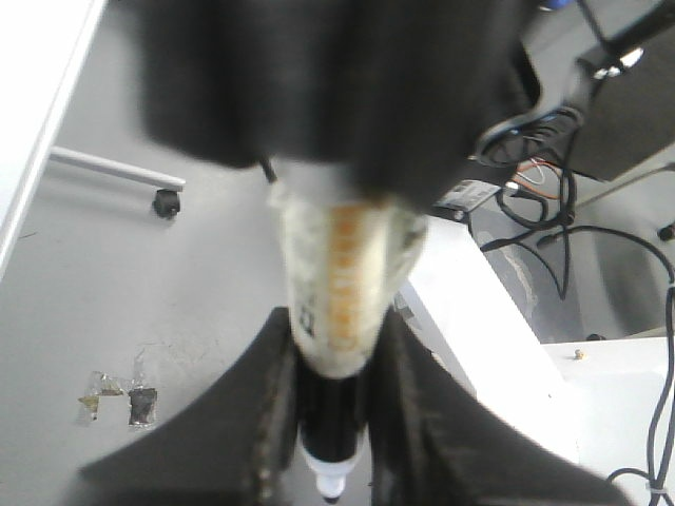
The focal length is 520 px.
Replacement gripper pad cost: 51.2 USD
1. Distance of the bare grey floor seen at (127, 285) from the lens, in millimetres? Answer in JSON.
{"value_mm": 1098}
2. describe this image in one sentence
A blurry close-up of dark gripper parts around a white, orange and black object, with a grey floor, white surfaces and loose black cables behind.
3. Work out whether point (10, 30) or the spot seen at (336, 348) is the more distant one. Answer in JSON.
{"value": "point (10, 30)"}
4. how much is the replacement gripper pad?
51.2 USD
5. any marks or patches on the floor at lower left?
Yes, there are a few small dark and yellowish patches on the grey floor there.
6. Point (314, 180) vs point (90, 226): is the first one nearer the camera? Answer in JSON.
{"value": true}
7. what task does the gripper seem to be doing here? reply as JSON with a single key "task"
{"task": "holding or moving a small object above the floor"}
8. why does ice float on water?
Ice is less dense than liquid water because its molecules spread out as it freezes.
